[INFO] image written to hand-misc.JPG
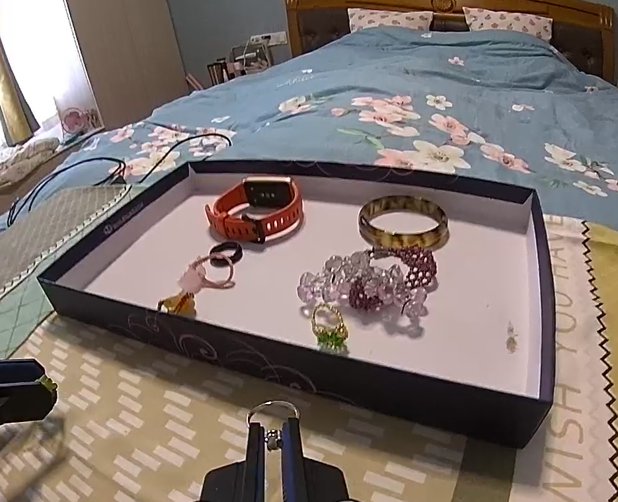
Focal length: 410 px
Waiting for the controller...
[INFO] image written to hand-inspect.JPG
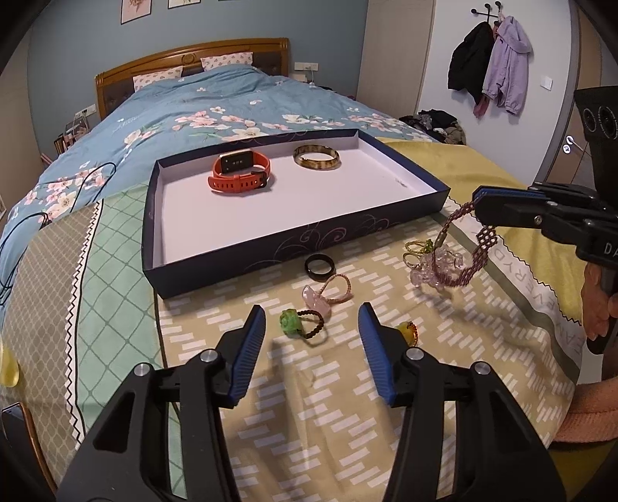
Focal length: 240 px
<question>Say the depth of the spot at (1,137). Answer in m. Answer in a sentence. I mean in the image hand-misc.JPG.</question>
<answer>The scene depth at the spot at (1,137) is 1.957 meters.</answer>
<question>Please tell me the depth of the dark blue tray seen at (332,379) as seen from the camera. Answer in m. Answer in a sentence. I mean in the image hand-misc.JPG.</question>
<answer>The dark blue tray seen at (332,379) appears at a camera distance of 0.160 meters.</answer>
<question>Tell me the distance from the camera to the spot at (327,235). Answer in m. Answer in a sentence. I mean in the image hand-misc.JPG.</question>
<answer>The z-distance from the camera to the spot at (327,235) is 0.282 meters.</answer>
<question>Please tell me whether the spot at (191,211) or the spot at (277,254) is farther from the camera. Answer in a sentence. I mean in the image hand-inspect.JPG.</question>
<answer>From the camera's viewpoint, the farther of the spot at (191,211) and the spot at (277,254) is the spot at (191,211).</answer>
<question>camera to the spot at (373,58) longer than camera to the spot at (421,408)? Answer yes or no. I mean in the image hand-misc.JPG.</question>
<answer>Yes.</answer>
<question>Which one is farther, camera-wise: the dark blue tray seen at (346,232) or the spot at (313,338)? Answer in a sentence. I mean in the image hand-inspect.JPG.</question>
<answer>From the camera's viewpoint, the farther of the dark blue tray seen at (346,232) and the spot at (313,338) is the dark blue tray seen at (346,232).</answer>
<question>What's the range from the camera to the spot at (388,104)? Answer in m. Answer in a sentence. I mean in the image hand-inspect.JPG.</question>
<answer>The spot at (388,104) lies at roughly 1.961 meters from the camera.</answer>
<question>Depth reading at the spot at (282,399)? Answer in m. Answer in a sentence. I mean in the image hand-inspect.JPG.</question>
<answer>The camera sees the spot at (282,399) at a depth of 0.111 meters.</answer>
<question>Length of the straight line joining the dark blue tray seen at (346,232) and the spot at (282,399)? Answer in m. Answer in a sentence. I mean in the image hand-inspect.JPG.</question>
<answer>The real-world distance between the dark blue tray seen at (346,232) and the spot at (282,399) is approximately 0.133 meters.</answer>
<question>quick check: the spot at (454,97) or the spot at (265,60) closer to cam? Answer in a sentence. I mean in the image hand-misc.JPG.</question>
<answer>Of the spot at (454,97) and the spot at (265,60), the camera is closer to the spot at (454,97).</answer>
